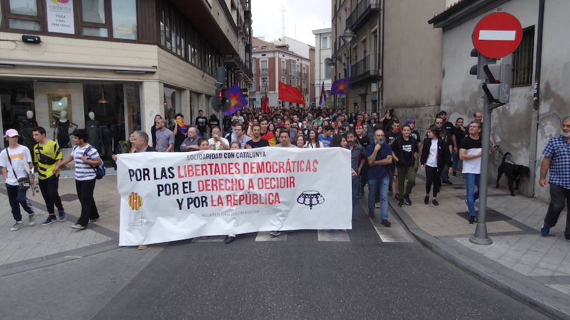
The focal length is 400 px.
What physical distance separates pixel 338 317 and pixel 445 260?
7.59 ft

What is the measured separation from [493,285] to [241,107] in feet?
31.3

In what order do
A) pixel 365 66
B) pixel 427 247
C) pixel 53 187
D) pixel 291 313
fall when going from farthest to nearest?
pixel 365 66 > pixel 53 187 > pixel 427 247 > pixel 291 313

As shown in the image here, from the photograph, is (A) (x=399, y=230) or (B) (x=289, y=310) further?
(A) (x=399, y=230)

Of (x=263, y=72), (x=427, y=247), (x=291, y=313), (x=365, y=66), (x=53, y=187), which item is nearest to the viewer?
(x=291, y=313)

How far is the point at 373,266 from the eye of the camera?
5137mm

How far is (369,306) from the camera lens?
4.02 m

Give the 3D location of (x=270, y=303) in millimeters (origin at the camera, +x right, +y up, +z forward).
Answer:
(-145, -1463, 4090)

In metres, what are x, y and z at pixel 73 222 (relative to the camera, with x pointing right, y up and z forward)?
(-3.88, -1.14, 7.39)

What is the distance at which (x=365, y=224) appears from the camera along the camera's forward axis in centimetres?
724

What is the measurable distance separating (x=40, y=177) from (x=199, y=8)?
1143 centimetres

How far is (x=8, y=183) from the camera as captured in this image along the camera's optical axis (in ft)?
22.0

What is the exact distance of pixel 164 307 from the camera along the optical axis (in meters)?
4.10

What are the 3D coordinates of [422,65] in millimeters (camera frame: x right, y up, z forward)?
(5218, 3603, 15328)

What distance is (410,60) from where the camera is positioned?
16562 mm

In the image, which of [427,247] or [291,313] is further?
[427,247]

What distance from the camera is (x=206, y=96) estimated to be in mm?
23359

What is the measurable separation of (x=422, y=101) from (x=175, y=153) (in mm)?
11571

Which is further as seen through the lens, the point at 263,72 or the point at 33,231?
the point at 263,72

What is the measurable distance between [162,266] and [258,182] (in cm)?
198

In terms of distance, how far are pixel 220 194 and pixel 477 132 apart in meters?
4.66

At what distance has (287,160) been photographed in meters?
6.59

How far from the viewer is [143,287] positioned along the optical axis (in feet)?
15.2
